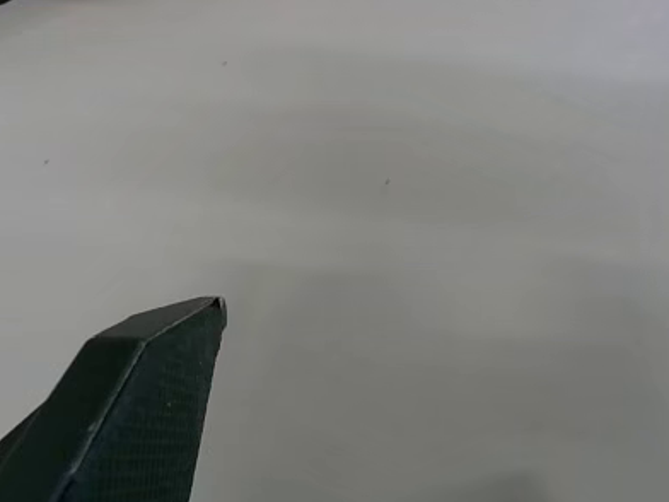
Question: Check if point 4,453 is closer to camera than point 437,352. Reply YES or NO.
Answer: YES

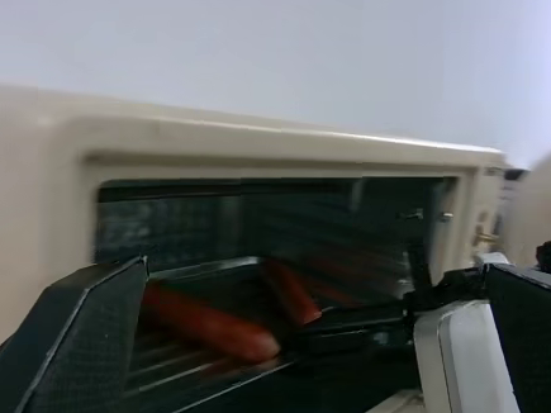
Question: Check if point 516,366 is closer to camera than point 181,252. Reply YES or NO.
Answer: YES

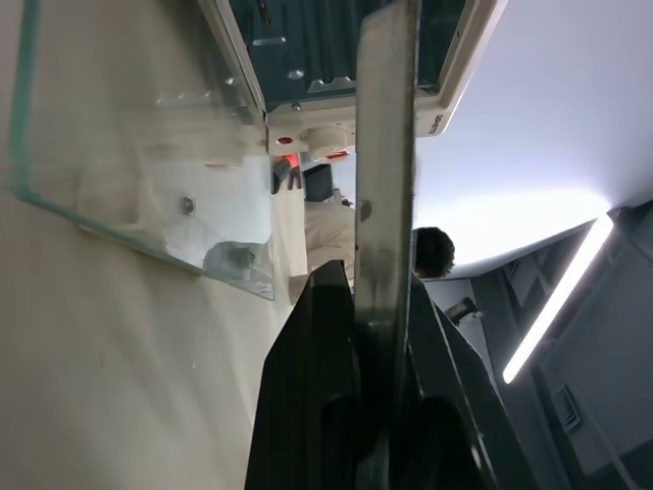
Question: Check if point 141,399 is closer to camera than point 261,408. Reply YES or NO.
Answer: NO

